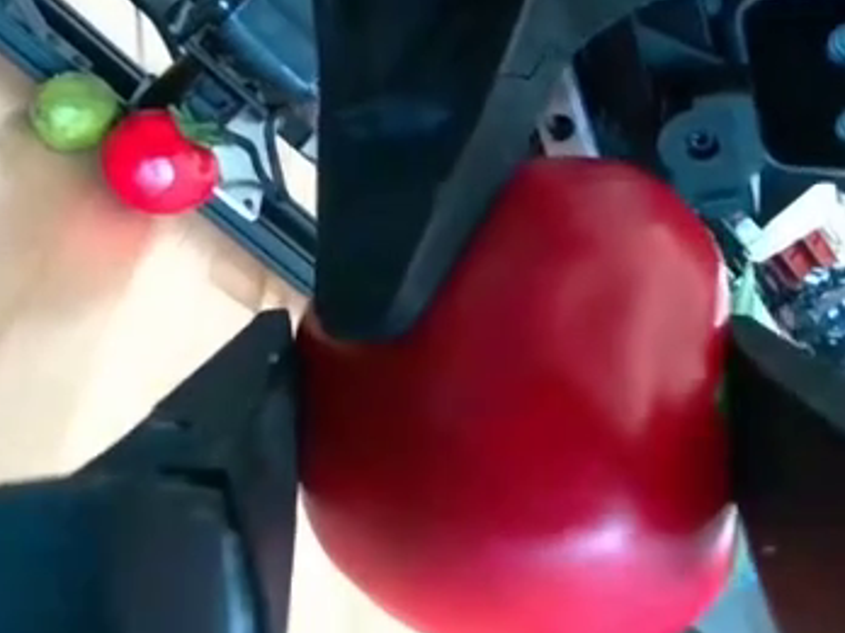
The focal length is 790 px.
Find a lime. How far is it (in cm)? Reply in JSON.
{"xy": [76, 100], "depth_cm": 48.0}
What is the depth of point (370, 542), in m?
0.094
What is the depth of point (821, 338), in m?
4.428
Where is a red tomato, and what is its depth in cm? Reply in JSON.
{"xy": [159, 163], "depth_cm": 49.3}
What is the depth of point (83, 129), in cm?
48.4
